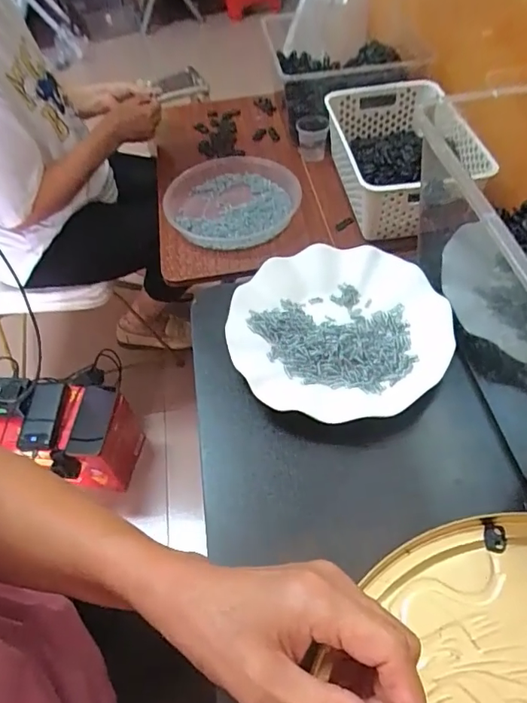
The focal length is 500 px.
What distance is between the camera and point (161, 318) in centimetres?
128.3

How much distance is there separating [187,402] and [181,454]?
198 mm

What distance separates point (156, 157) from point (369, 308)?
3.106ft

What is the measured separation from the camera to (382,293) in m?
0.46

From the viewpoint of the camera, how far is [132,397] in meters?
1.44

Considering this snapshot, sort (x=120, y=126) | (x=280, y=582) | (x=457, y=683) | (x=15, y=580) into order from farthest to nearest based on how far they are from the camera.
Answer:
(x=120, y=126) → (x=15, y=580) → (x=457, y=683) → (x=280, y=582)

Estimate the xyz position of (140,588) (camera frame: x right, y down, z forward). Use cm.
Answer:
(-6.8, 13.0, 27.6)

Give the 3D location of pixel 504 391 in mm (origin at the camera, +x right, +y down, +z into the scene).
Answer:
(181, 30, 377)

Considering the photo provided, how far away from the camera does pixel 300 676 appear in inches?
8.91

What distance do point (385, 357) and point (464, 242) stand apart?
14.3cm

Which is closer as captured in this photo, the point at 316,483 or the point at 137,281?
the point at 316,483

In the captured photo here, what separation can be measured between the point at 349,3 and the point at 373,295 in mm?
1151

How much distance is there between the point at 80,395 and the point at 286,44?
1097mm

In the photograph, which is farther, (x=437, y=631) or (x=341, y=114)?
(x=341, y=114)

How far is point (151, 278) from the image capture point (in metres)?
1.15

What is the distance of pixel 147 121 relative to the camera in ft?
3.35

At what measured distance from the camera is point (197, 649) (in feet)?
0.80

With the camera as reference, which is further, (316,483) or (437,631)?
(316,483)

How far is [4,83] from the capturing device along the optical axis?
0.83 m

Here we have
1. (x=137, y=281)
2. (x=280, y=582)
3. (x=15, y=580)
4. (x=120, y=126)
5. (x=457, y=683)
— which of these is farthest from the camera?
(x=137, y=281)

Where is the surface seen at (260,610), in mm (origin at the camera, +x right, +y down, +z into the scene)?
(-2, 122, 235)

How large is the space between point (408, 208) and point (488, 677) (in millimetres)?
647

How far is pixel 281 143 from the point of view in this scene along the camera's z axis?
1.09 metres
